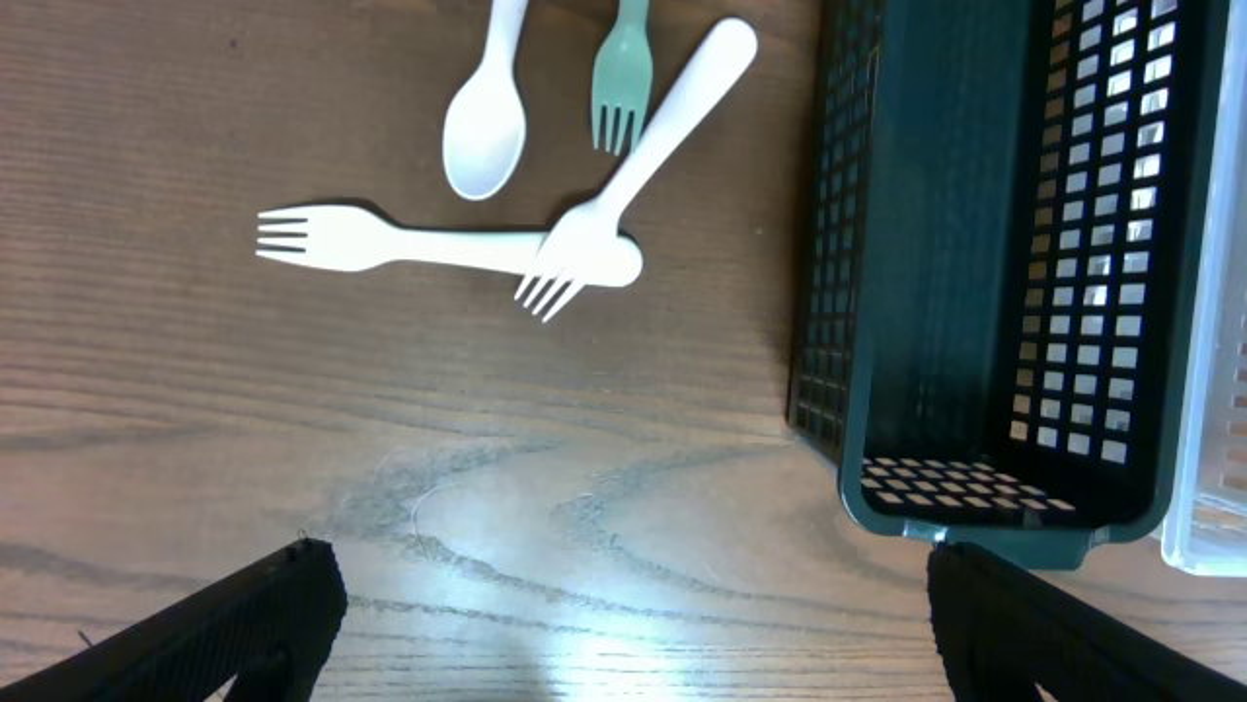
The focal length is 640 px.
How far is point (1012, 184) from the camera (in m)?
0.303
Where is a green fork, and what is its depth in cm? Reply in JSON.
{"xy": [626, 61], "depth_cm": 27.1}
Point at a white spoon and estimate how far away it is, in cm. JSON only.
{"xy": [488, 125], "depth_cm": 26.2}
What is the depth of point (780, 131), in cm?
29.0
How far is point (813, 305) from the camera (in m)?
0.272
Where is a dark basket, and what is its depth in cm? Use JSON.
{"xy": [1016, 119], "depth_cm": 30.2}
